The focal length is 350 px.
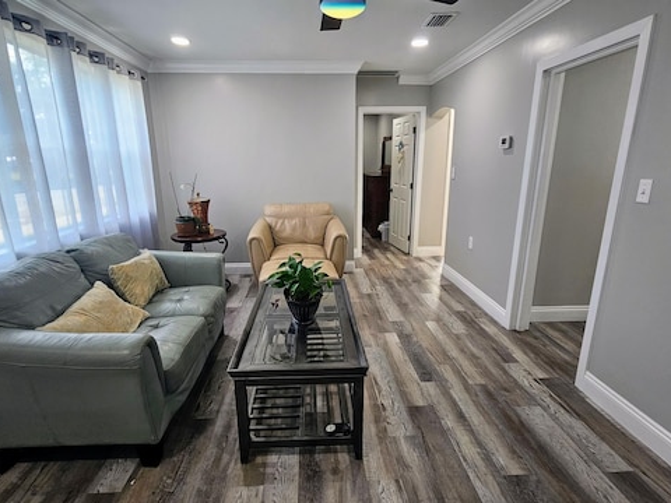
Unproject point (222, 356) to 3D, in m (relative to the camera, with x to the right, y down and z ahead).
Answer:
(-0.83, 0.78, 2.52)

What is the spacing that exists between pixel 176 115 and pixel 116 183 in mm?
1306

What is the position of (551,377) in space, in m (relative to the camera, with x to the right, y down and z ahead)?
(1.43, 0.84, 2.32)

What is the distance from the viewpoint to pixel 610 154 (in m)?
2.76

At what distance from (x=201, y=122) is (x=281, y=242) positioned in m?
1.69

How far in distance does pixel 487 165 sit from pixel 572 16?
4.19 feet

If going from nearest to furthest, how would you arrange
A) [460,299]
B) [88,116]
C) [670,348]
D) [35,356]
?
[35,356], [670,348], [88,116], [460,299]

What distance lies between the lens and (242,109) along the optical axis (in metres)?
4.00

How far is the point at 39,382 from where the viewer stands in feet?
4.59

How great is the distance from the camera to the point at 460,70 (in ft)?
12.3

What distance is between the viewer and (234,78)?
392cm

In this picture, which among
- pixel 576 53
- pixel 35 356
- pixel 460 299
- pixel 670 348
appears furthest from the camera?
pixel 460 299

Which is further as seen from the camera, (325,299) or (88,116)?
(88,116)

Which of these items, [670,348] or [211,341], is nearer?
[670,348]

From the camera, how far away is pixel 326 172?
4.26 metres

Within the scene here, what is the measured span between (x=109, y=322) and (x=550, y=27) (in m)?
3.32

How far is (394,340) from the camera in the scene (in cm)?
279

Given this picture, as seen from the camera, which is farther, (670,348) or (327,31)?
(327,31)

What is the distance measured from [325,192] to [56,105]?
8.79 feet

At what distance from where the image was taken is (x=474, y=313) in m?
3.29

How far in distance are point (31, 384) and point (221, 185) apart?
3.09 metres

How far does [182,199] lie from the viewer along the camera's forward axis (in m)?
4.19

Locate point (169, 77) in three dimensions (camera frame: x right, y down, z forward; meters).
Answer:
(-1.87, -1.96, 3.85)
